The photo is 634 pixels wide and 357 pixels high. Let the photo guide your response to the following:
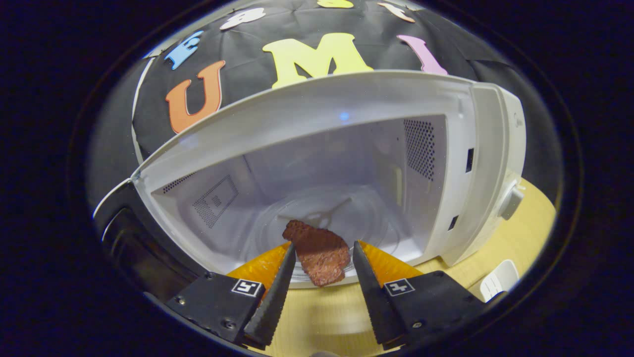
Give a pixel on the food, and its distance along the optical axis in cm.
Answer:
[319,253], 18.7 cm

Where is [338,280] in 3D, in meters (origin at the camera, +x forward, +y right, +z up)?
(0.152, 0.022, -0.132)

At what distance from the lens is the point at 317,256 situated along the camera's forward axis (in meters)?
0.18

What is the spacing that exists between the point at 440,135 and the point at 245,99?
13.8 centimetres

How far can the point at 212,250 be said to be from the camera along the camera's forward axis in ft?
0.51

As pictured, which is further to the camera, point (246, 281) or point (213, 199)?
point (213, 199)

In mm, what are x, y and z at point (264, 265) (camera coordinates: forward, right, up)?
(101, -42, -72)

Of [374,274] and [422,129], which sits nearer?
[374,274]

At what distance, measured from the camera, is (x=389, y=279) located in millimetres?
75

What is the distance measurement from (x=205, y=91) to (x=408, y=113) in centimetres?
66.6

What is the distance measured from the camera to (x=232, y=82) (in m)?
0.39

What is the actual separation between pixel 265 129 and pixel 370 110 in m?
0.06

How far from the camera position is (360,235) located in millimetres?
232

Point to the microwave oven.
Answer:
[346, 163]

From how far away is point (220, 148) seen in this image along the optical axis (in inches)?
3.08

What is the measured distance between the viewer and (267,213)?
0.33 meters

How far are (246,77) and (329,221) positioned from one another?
1.891ft

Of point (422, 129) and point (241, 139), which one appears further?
point (422, 129)

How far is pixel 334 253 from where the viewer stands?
0.604 ft
